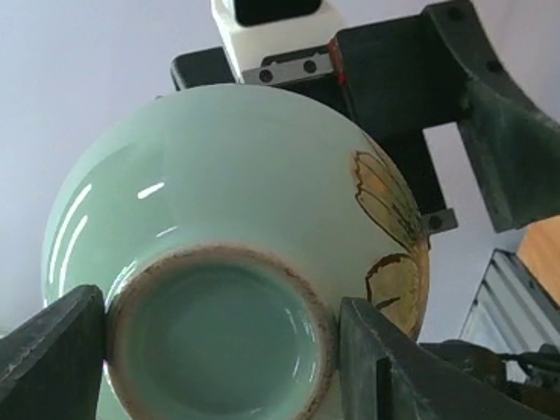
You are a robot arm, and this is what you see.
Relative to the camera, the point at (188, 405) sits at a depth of 14.8 cm.
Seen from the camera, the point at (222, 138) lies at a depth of 16.7 cm.
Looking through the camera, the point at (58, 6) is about 76.6 cm away.
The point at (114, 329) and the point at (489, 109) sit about 16.8 cm from each other.
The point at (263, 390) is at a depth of 14.9 cm.
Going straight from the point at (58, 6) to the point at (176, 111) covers 67.1 cm.
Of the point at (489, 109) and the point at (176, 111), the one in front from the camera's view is the point at (176, 111).
